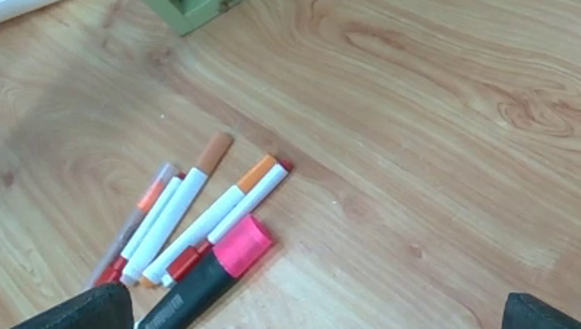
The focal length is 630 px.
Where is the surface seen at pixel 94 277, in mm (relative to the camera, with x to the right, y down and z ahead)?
(-137, 80, 447)

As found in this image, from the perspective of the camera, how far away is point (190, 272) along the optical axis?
1.312ft

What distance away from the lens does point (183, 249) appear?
1.368 ft

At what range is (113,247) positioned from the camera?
45.0 centimetres

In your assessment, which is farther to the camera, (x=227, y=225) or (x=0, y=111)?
(x=0, y=111)

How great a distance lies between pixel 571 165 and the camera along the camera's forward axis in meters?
0.325

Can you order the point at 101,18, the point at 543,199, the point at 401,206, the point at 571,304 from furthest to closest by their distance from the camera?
the point at 101,18 > the point at 401,206 > the point at 543,199 > the point at 571,304

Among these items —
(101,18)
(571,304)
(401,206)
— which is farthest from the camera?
(101,18)

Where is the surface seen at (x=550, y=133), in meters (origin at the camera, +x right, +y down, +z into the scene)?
(0.143, -0.017, 0.338)

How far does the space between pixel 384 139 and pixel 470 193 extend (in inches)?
2.69

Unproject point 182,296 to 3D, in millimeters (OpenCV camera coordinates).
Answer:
(-68, 83, 395)

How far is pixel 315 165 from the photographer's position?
406mm

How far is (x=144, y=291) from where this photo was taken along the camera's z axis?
43.0cm

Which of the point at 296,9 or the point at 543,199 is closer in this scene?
the point at 543,199

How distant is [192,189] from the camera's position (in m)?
0.439

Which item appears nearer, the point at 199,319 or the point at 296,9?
the point at 199,319

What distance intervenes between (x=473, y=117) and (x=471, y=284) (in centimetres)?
10.0

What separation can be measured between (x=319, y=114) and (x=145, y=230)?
5.69 inches

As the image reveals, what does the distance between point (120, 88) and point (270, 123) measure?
0.158m

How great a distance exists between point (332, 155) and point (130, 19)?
10.07 inches

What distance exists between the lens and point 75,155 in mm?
525

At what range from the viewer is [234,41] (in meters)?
0.489

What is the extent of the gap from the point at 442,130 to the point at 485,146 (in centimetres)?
2.9
